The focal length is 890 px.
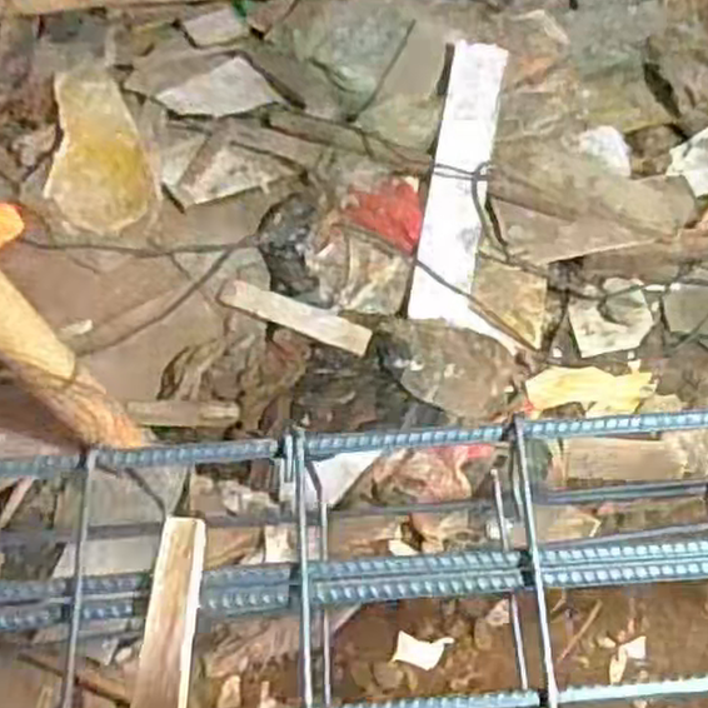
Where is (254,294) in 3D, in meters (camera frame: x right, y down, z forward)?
(-0.159, -0.096, 1.523)

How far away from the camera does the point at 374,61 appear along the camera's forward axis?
1.731m

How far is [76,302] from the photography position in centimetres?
149.0

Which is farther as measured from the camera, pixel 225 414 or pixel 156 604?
pixel 225 414

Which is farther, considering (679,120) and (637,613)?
(679,120)

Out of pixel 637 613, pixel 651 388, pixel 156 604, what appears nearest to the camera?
pixel 156 604

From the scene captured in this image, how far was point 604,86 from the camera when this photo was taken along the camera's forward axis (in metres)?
1.767

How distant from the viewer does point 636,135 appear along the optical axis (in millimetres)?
1709

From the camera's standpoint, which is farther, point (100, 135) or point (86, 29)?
point (86, 29)

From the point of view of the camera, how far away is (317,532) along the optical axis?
4.555ft

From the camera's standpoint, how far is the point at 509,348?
57.97 inches

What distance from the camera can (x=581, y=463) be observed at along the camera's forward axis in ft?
4.587

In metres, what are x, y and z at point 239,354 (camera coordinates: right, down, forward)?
(-0.182, 0.004, 1.502)

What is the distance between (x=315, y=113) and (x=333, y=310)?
0.395 meters

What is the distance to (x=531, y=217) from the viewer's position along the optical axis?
1581 mm

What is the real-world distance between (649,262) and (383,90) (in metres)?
0.593

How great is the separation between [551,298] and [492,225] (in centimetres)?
16.7

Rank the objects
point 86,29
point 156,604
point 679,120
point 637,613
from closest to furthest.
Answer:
point 156,604
point 637,613
point 679,120
point 86,29

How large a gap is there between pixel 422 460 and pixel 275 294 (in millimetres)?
371

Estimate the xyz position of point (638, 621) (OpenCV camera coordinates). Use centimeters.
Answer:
(43.2, 40.6, 127.7)

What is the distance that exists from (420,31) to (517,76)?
0.208 metres

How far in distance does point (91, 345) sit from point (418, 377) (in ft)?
1.723

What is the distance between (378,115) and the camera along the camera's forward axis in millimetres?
1646
